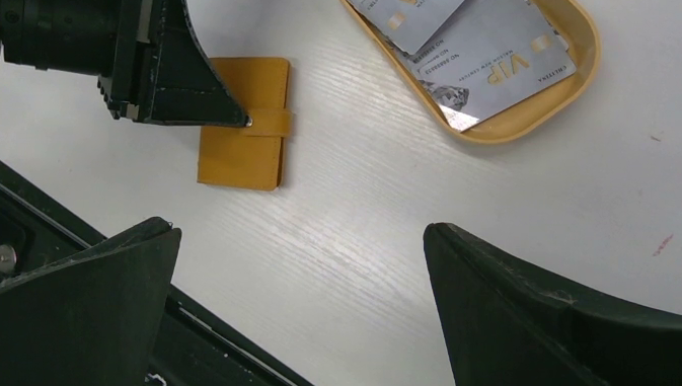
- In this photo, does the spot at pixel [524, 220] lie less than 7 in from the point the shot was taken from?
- No
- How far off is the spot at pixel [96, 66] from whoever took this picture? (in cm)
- 24.3 cm
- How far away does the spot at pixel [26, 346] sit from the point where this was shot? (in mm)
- 67 mm
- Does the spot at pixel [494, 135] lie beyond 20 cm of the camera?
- Yes
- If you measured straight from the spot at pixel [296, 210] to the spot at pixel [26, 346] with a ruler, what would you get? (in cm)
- 28.1 cm
